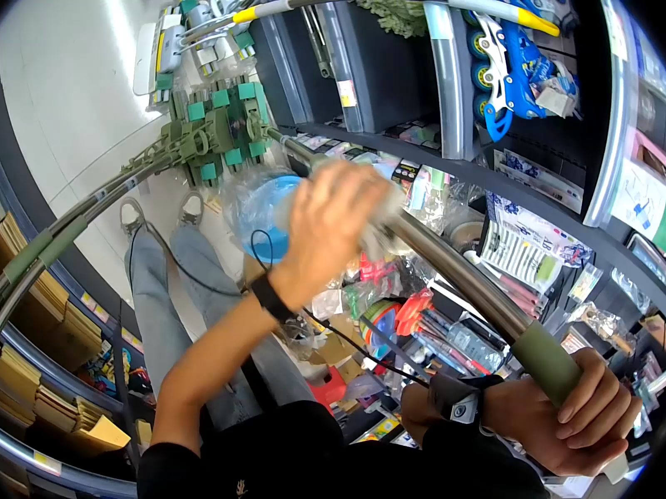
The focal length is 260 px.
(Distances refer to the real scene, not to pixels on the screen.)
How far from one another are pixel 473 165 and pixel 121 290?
4.236 feet

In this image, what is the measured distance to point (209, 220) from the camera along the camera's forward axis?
1182 millimetres

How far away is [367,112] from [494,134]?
339mm

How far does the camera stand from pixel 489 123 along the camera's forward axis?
0.37 m

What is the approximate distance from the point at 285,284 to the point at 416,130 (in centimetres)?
60.0

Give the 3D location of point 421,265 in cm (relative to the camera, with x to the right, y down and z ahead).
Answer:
(34.9, 6.3, 96.2)

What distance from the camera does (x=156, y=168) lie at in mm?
511

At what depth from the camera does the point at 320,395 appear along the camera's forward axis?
221.3 cm

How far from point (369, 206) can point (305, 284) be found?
0.11 metres

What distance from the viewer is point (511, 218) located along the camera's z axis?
467 millimetres

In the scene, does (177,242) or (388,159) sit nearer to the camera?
(388,159)

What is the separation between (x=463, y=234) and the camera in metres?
0.86

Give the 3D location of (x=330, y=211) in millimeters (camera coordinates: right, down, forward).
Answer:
(-3, -37, 245)

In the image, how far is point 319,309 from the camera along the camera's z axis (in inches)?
52.53

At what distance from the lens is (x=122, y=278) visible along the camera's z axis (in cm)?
81.9

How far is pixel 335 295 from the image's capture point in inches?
53.24

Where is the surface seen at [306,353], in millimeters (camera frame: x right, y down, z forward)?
(-156, 629, 1452)

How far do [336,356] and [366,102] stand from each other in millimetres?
1535

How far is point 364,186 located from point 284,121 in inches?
32.56
